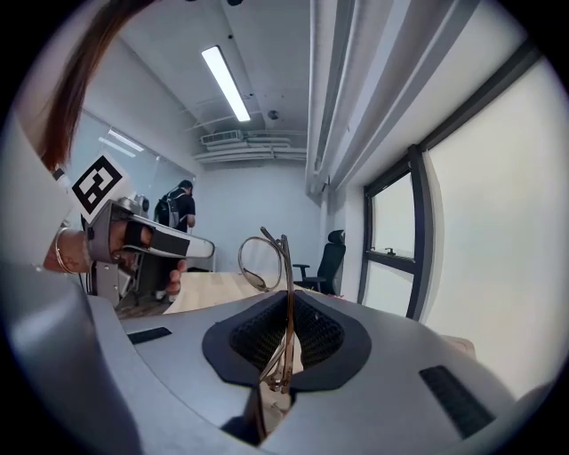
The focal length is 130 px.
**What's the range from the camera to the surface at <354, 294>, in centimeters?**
150.4 cm

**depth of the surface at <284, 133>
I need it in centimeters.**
235.9 cm

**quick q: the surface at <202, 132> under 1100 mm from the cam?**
no

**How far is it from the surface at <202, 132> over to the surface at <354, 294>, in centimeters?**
443.1 cm

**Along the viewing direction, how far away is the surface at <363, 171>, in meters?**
1.234 m

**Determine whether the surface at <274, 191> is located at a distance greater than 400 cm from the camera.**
no

